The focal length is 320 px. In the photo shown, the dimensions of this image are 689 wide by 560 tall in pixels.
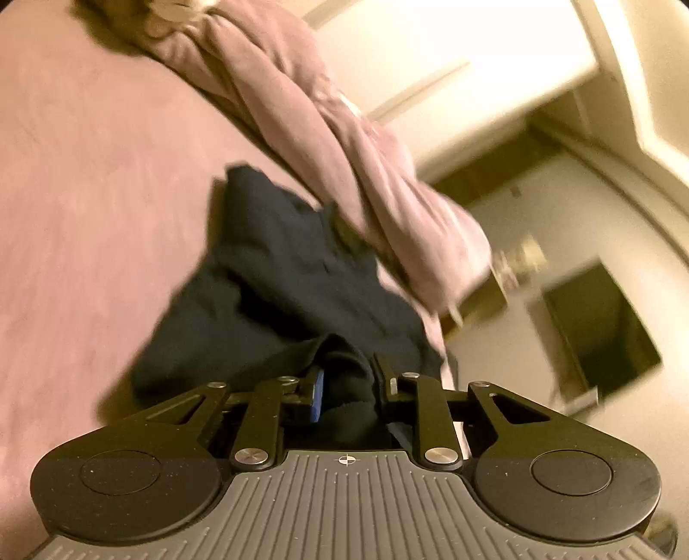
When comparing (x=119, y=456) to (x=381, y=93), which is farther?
(x=381, y=93)

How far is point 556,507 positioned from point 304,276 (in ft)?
1.268

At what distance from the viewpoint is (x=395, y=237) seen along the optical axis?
0.797 meters

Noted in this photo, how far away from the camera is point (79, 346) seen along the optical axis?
18.6 centimetres

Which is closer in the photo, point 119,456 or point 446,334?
point 119,456

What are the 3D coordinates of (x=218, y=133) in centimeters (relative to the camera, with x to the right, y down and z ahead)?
(-23.3, -27.8, 51.0)

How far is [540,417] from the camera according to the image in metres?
0.071

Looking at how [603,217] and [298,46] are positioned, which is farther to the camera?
[603,217]

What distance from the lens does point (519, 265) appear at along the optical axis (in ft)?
6.976

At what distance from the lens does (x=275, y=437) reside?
0.222 feet

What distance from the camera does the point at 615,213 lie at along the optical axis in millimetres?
1916

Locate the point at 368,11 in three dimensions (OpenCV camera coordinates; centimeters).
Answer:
(14.6, -171.8, 146.9)

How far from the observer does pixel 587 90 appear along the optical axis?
186.3 centimetres

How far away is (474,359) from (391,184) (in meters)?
1.924

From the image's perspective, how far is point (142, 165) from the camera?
32.8cm

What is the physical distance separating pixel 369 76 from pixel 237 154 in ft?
5.736

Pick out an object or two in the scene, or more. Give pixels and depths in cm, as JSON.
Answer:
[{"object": "pink bed cover", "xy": [86, 207], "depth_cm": 23.9}, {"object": "dark navy jacket", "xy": [276, 276], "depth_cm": 35.3}, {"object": "rolled pink blanket", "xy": [327, 142], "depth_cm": 65.7}]

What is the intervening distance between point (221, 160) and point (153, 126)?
0.450 ft
